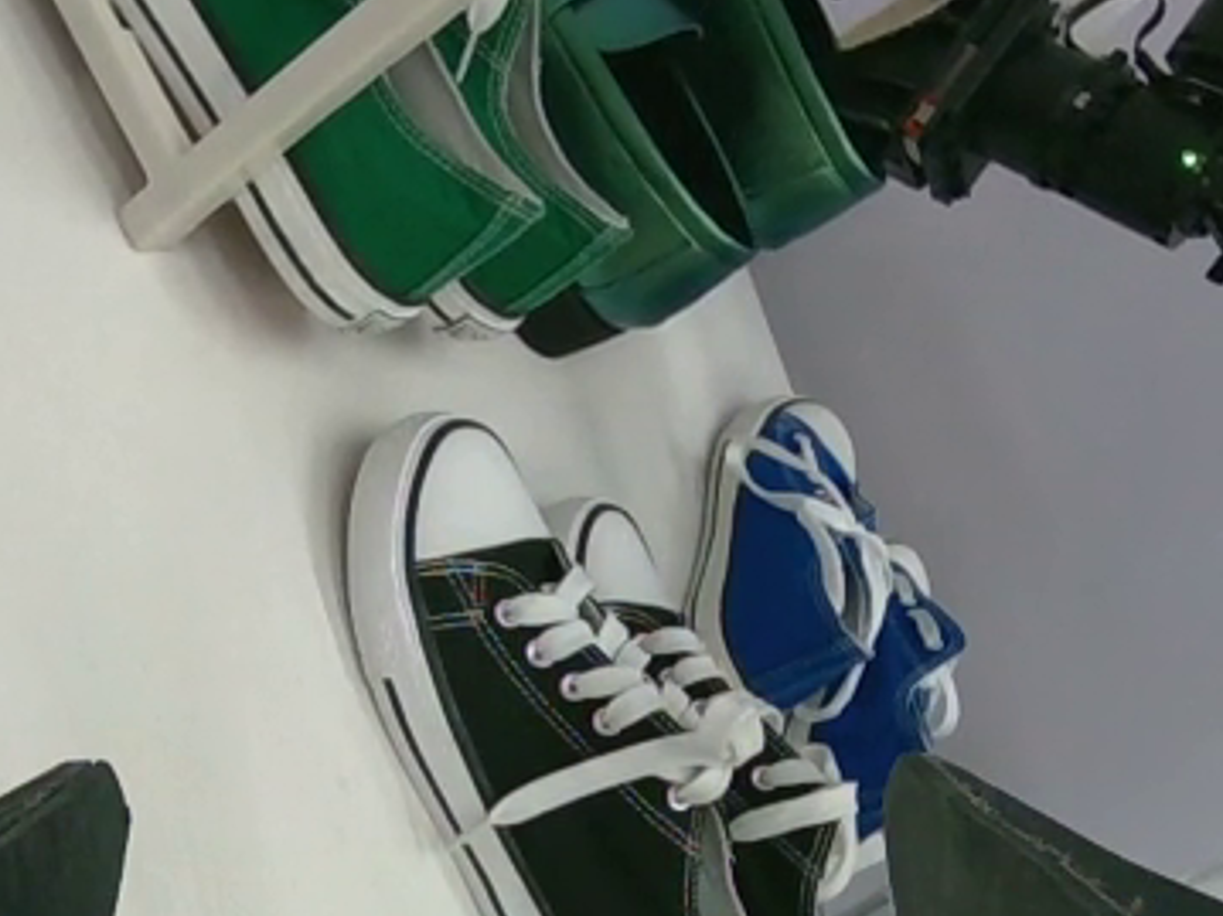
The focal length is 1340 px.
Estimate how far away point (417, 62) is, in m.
0.430
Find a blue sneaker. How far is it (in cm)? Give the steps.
Position in the image: (788, 601)
Opposite edges: (702, 539), (886, 570)
Size in pixels = √((886 − 702)² + (570 − 539)²) = 187 px
Actual size ≈ 9.1 cm
Distance = focal length × actual size / size in pixels = 1340 × 9.1 / 187 = 65.2 cm
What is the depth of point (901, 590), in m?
0.715
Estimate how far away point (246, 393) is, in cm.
44.9
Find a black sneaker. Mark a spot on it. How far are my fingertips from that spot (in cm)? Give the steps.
Where the fingertips would meet: at (499, 793), depth ≈ 14.9 cm
Black sneaker: at (560, 774), depth ≈ 43.1 cm
Ahead = object depth − fingertip depth = 43.1 − 14.9 = 28.2 cm
Right of the fingertips ≈ 2.2 cm
Down from the fingertips ≈ 3.0 cm
Straight-line distance = √(ahead² + right² + down²) = √(28.2² + 2.2² + 3.0²) = 28.4 cm
